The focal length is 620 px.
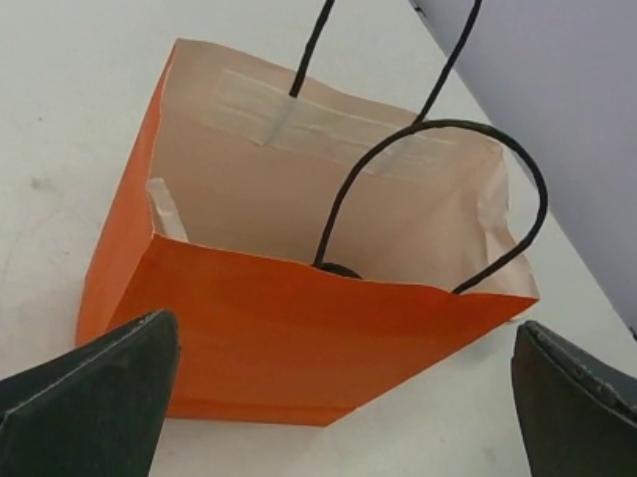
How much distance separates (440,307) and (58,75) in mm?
456

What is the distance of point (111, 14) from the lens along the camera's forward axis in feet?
2.189

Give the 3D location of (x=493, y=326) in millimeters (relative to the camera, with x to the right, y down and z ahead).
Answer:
(102, 51, 351)

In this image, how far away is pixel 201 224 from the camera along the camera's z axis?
445mm

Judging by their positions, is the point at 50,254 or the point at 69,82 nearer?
the point at 50,254

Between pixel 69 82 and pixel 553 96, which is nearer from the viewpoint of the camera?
pixel 69 82

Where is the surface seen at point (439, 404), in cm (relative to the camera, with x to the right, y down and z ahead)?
(11.9, 16.3, 59.4)

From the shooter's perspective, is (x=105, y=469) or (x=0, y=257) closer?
(x=105, y=469)

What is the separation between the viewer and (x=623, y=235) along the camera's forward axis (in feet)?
2.695

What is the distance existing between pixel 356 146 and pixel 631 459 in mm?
313

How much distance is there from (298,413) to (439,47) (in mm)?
656

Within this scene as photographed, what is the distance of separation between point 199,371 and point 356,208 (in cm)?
15.2

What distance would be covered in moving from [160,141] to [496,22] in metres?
0.700

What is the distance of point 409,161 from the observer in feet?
1.287

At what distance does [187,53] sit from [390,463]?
39.1 centimetres

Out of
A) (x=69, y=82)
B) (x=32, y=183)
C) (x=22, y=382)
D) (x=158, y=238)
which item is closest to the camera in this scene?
(x=22, y=382)

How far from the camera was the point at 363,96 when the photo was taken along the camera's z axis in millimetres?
790

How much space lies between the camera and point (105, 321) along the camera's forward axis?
12.53 inches

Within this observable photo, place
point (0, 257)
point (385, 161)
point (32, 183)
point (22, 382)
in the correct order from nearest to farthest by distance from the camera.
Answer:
point (22, 382)
point (385, 161)
point (0, 257)
point (32, 183)

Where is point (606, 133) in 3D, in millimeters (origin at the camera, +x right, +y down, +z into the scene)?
(391, -143, 811)

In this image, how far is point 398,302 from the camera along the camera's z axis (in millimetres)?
302

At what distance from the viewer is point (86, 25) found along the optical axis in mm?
644

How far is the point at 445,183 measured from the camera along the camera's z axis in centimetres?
40.6
